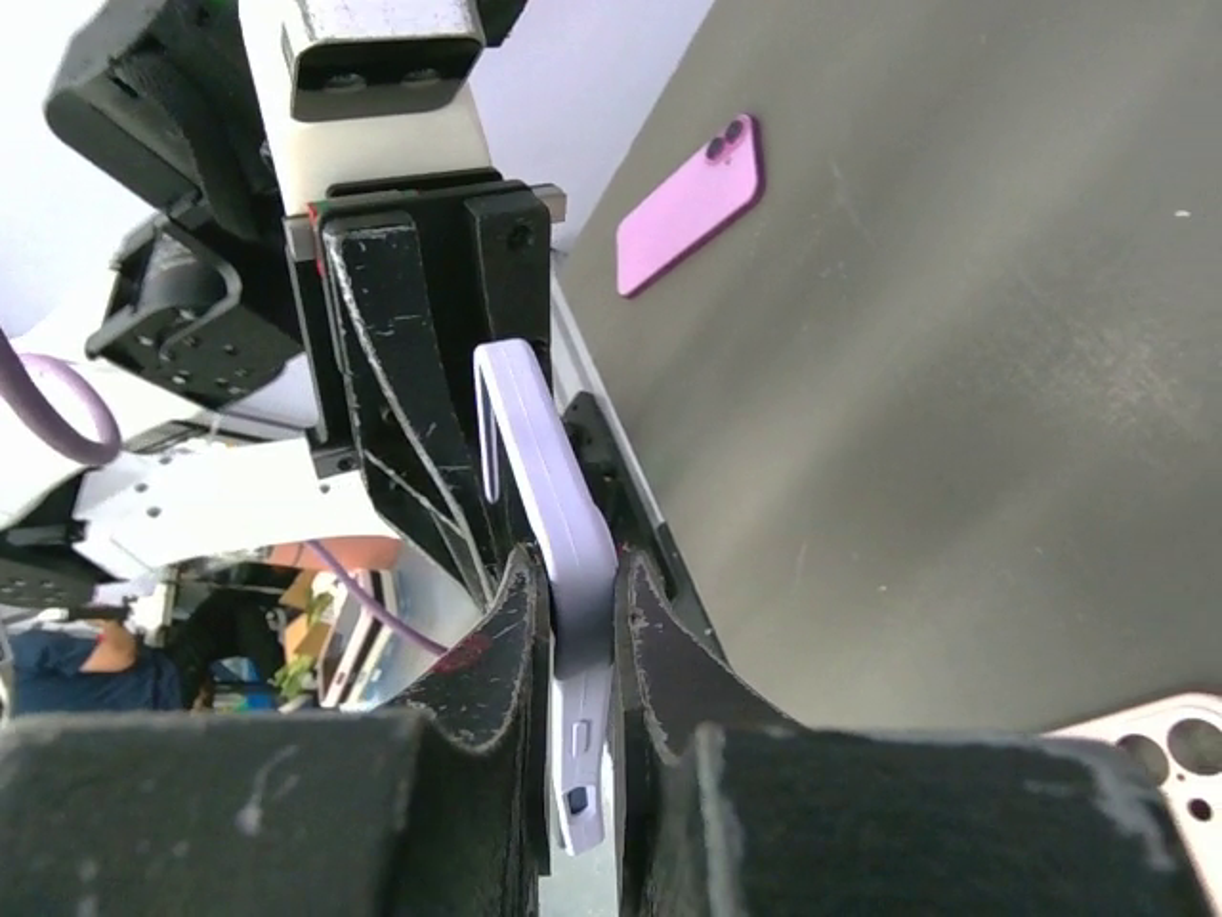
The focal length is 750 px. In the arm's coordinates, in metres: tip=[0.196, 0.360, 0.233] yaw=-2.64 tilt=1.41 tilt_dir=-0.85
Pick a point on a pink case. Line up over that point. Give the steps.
Pink case: pixel (695, 207)
Going straight down, the gripper lands at: (1079, 671)
Gap right in the image ≈ -0.159 m
Gap up in the image ≈ 0.327 m
Image right, in the arm's axes = (cos(yaw), sin(yaw)) = (cos(-2.64), sin(-2.64)) = (-0.877, -0.481)
Image up, in the arm's axes = (-sin(yaw), cos(yaw)) = (0.481, -0.877)
Move = gap right · image right + gap up · image up = -0.159 · (-0.877, -0.481) + 0.327 · (0.481, -0.877) = (0.297, -0.210) m
Goal = tip + move = (0.196, 0.360) + (0.297, -0.210) = (0.493, 0.150) m
Length of the move = √(0.297² + (-0.210)²) = 0.364 m
Lined up before the move (within 0.02 m)? 0.364 ≥ 0.02, so no
